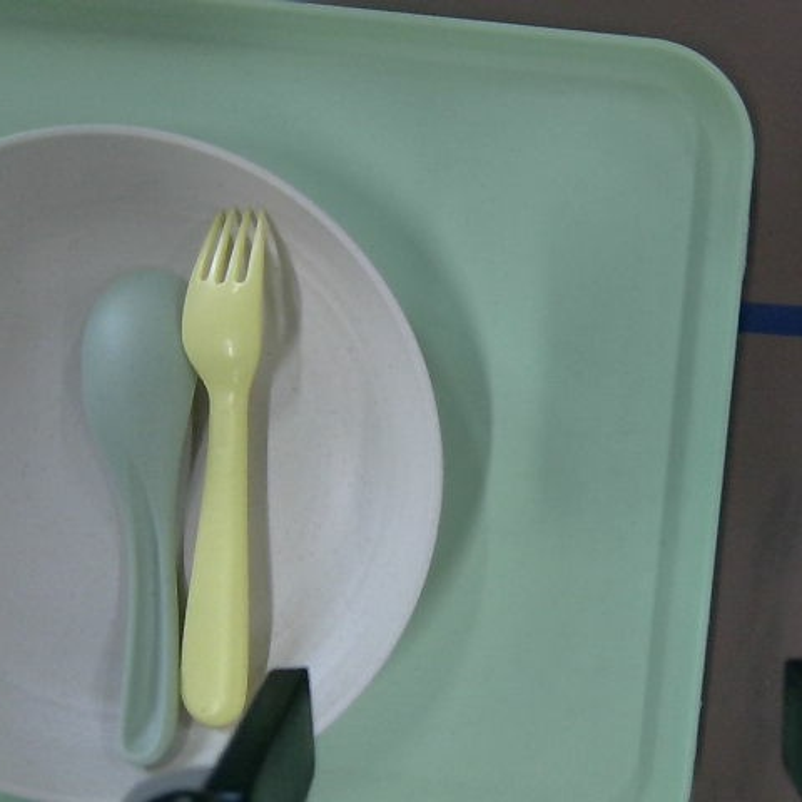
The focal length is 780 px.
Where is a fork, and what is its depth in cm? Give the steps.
Location: (223, 301)
Edge pixels: (205, 724), (227, 211)
Apparent span = sqrt((227 - 205)^2 + (724 - 211)^2) = 513 px
True span ≈ 15.9 cm
Distance = focal length * true span / apparent span = 780 * 15.9 / 513 = 24.2 cm
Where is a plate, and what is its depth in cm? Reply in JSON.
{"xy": [55, 209], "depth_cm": 23.7}
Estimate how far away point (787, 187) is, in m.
0.253
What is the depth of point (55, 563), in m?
0.251
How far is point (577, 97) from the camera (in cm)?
24.9
